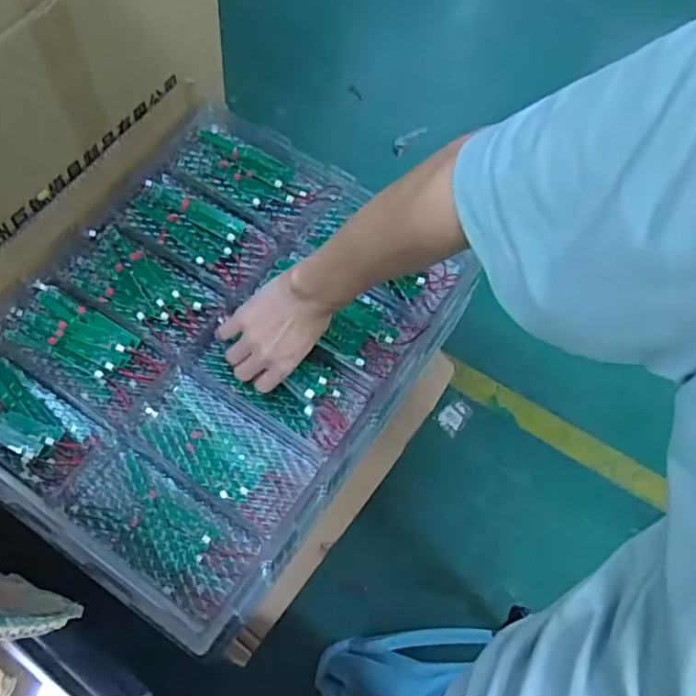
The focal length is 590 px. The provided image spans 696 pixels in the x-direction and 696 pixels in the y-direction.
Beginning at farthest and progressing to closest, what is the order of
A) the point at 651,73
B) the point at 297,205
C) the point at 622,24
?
the point at 622,24 > the point at 297,205 > the point at 651,73

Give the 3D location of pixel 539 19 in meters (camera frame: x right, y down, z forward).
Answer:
(0.466, -0.813, 1.705)

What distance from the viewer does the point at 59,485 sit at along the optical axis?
0.562 metres

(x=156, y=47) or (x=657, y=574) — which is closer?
(x=657, y=574)

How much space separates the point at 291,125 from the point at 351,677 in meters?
1.082

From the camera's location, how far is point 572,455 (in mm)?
1093

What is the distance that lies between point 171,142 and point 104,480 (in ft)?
1.486

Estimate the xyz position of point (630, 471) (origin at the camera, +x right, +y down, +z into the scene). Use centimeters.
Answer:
(48.6, 22.4, 109.0)

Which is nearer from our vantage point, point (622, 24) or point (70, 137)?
point (70, 137)

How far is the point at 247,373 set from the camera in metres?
0.606

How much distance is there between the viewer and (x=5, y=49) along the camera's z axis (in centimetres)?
54.1

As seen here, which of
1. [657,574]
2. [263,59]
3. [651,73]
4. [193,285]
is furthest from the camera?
[263,59]

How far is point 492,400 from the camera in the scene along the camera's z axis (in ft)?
3.687

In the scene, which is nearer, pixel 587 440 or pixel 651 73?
pixel 651 73

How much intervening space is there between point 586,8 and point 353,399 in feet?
4.963

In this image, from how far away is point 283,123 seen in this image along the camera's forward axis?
132.1 cm

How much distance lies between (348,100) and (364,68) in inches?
4.54

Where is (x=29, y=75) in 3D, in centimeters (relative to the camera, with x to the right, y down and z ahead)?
(-31.1, -26.2, 57.6)

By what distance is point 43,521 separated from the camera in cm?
54.0

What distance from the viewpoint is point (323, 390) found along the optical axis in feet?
2.164

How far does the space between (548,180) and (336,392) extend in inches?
15.30

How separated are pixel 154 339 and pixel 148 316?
0.097 ft

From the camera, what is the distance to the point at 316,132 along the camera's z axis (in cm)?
134.4
